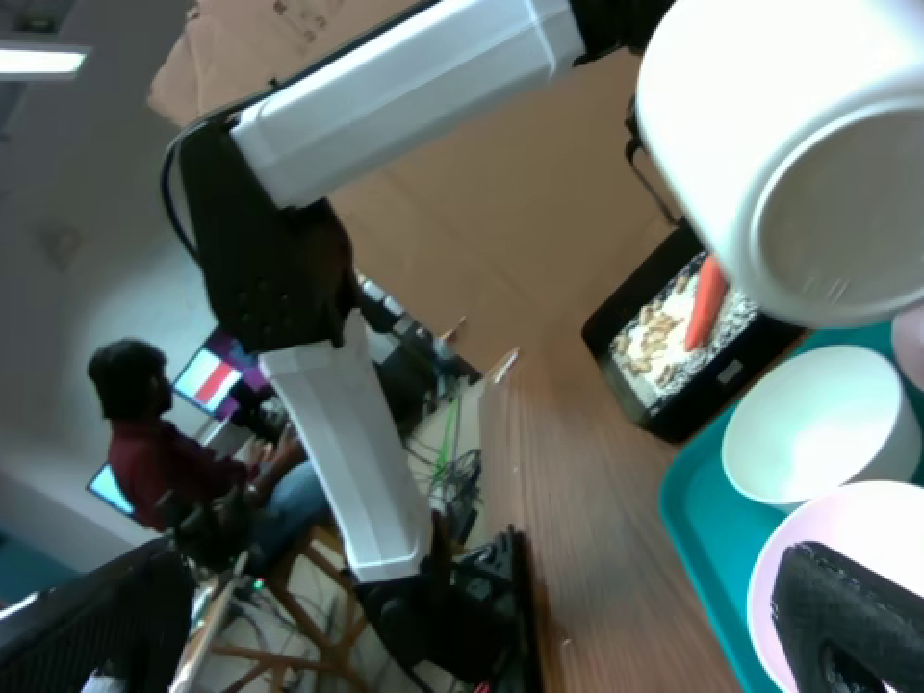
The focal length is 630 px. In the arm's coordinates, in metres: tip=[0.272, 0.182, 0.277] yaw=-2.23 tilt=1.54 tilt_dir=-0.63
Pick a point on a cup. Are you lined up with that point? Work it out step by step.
Cup: pixel (836, 164)
Where the gripper would land, going straight down: below the image
Offset right in the image ≈ 0.081 m
Offset up in the image ≈ 0.047 m
Image right, in the arm's axes = (cos(yaw), sin(yaw)) = (cos(-2.23), sin(-2.23)) = (-0.612, -0.790)
Image up, in the arm's axes = (-sin(yaw), cos(yaw)) = (0.790, -0.612)
Move = offset right × image right + offset up × image up = 0.081 × (-0.612, -0.790) + 0.047 × (0.790, -0.612) = (-0.012, -0.093) m
New position = tip + move = (0.272, 0.182) + (-0.012, -0.093) = (0.260, 0.089) m
Length of the move = √((-0.012)² + (-0.093)²) = 0.094 m
Lined up (within 0.02 m)? 0.094 ≥ 0.02, so no
